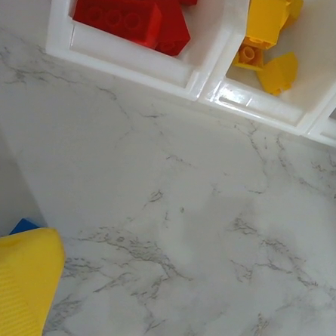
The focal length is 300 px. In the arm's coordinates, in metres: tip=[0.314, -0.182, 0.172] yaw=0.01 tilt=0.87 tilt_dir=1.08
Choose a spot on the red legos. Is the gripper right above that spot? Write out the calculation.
Red legos: at (130, 15)
Where the gripper would land: (112, 228)
Gap right in the picture: about -0.009 m (measured parallel to the ground, though from here the point appears right of the landing spot)
Gap up in the picture: about 0.156 m
Picture right, in the arm's axes = (cos(yaw), sin(yaw)) = (cos(0.01), sin(0.01)) = (1.000, 0.010)
Picture up, in the arm's axes = (-sin(yaw), cos(yaw)) = (-0.010, 1.000)
Move = gap right * picture right + gap up * picture up = -0.009 * (1.000, 0.010) + 0.156 * (-0.010, 1.000) = (-0.011, 0.156) m
New position = tip + move = (0.314, -0.182) + (-0.011, 0.156) = (0.303, -0.026) m
Length of the move = sqrt((-0.011)^2 + 0.156^2) = 0.156 m
Lined up (within 0.02 m)? 0.156 >= 0.02, so no
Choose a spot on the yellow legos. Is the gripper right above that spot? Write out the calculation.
Yellow legos: at (266, 22)
Where the gripper would land: (112, 228)
Gap right in the picture: about 0.107 m
Gap up in the picture: about 0.181 m
Picture right, in the arm's axes = (cos(yaw), sin(yaw)) = (cos(0.01), sin(0.01)) = (1.000, 0.010)
Picture up, in the arm's axes = (-sin(yaw), cos(yaw)) = (-0.010, 1.000)
Move = gap right * picture right + gap up * picture up = 0.107 * (1.000, 0.010) + 0.181 * (-0.010, 1.000) = (0.105, 0.182) m
New position = tip + move = (0.314, -0.182) + (0.105, 0.182) = (0.419, 0.000) m
Length of the move = sqrt(0.105^2 + 0.182^2) = 0.210 m
Lined up (within 0.02 m)? 0.210 >= 0.02, so no
